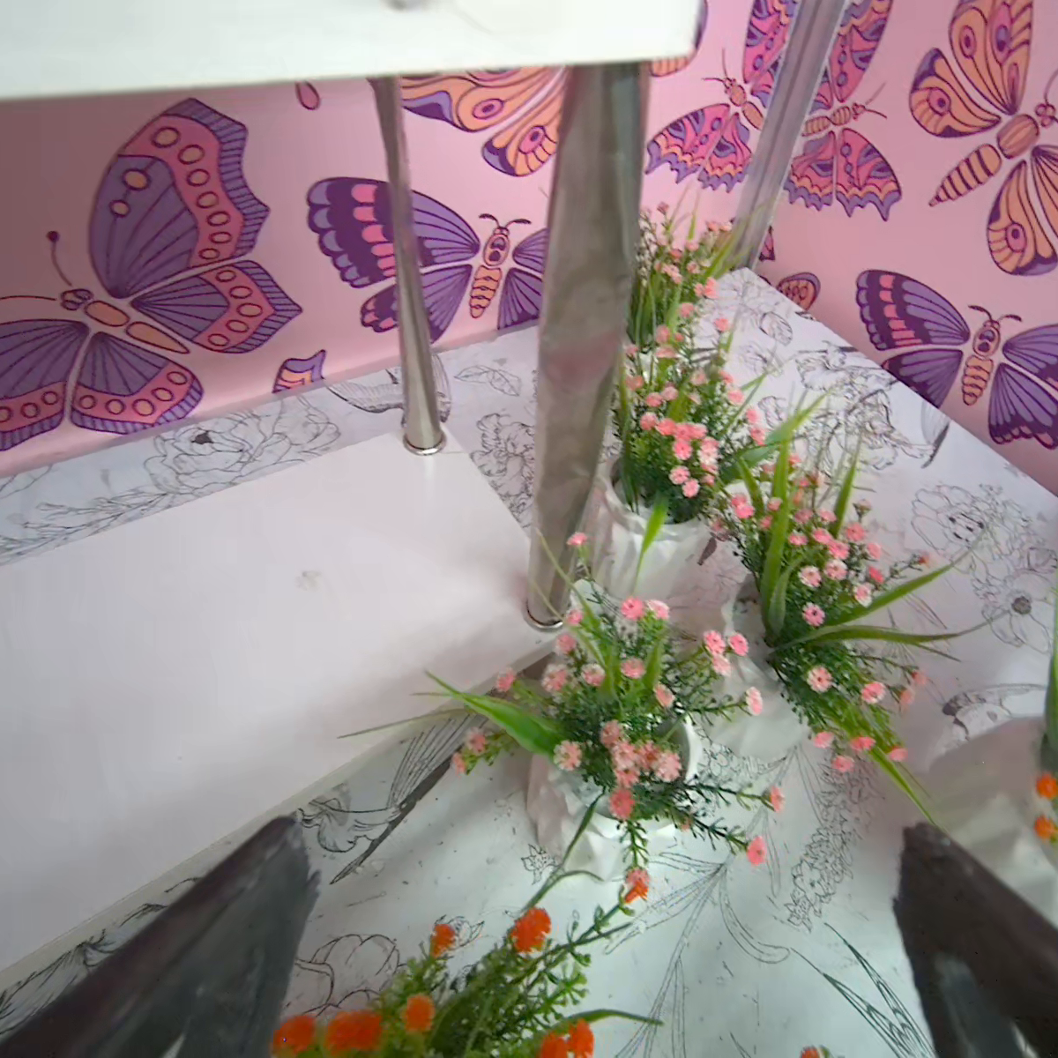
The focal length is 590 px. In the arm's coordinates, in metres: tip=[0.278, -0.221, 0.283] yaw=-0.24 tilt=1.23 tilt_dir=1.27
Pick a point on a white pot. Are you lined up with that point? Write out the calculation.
White pot: pixel (559, 828)
Spot straight below the gripper: (547, 975)
Gap right in the image: about 0.010 m
Gap up in the image: about 0.070 m
Image right, in the arm's axes = (cos(yaw), sin(yaw)) = (cos(-0.24), sin(-0.24)) = (0.971, -0.238)
Image up, in the arm's axes = (-sin(yaw), cos(yaw)) = (0.238, 0.971)
Move = gap right * image right + gap up * image up = 0.010 * (0.971, -0.238) + 0.070 * (0.238, 0.971) = (0.026, 0.066) m
Target = tip + move = (0.278, -0.221) + (0.026, 0.066) = (0.304, -0.155) m
Distance to move = sqrt(0.026^2 + 0.066^2) = 0.071 m
Lined up (within 0.02 m)? 0.071 >= 0.02, so no
